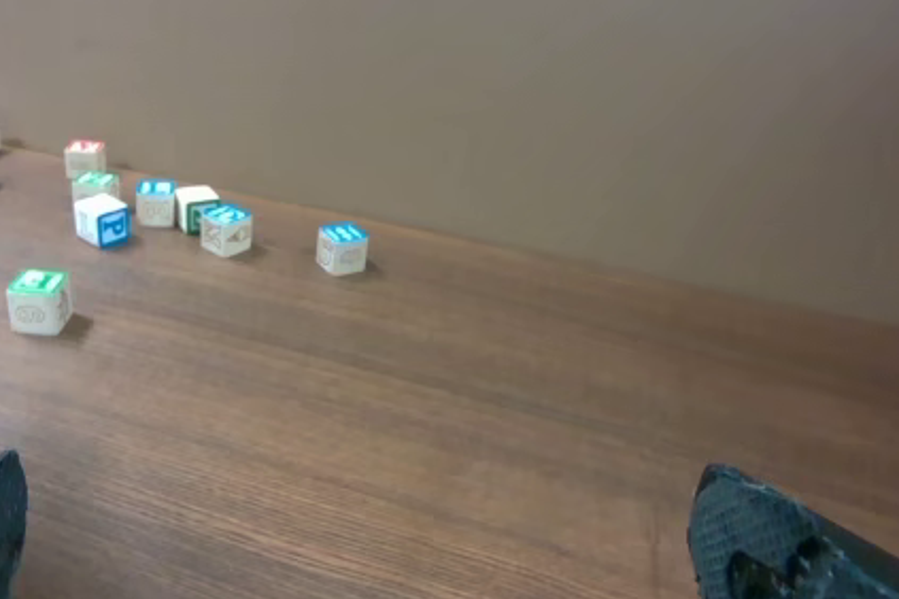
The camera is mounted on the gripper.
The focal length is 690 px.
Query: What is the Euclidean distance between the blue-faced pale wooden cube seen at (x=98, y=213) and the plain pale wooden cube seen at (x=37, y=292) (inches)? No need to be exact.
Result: Somewhere around 5 in.
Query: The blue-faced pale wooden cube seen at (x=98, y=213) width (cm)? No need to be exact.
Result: I'd put it at 4 cm.
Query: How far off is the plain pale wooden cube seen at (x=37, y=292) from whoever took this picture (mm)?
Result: Its depth is about 424 mm.
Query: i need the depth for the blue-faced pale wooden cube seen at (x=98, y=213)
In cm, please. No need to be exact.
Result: I'd say 54 cm.
